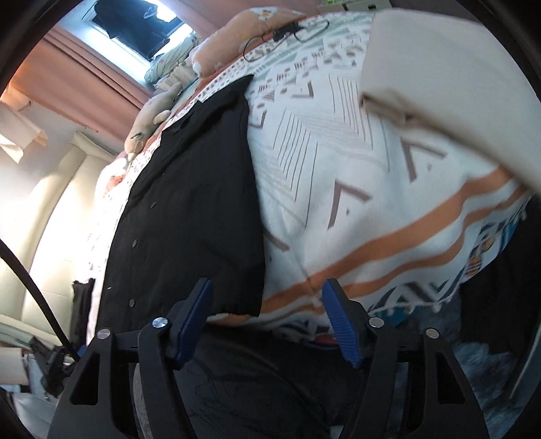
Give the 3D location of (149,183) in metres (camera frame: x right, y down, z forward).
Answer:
(-0.258, -0.096, 0.404)

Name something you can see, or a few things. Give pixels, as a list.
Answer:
- cream folded cloth (450, 88)

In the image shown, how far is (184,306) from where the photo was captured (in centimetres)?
9.0

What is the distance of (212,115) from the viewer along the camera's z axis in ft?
1.138

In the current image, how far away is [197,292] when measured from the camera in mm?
100

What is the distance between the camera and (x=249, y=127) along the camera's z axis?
283 mm

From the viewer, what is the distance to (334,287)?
104 millimetres

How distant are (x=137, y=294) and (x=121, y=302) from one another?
6.6cm

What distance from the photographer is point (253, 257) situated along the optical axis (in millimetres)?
183

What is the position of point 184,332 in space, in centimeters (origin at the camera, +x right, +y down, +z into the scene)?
(-3.4, 4.3, 7.4)

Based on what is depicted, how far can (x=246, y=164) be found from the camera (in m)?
0.239

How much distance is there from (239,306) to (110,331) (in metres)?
0.121

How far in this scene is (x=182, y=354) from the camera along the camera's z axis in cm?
6.6
